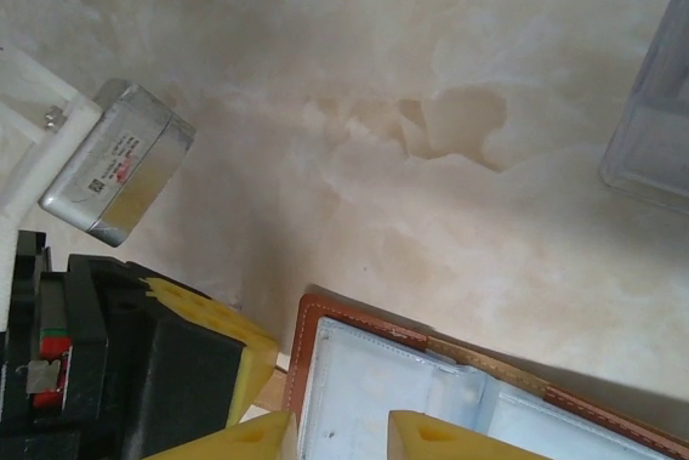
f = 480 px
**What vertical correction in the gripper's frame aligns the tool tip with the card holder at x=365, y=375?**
down: 0.051 m

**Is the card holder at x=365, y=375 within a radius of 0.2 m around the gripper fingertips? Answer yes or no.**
yes

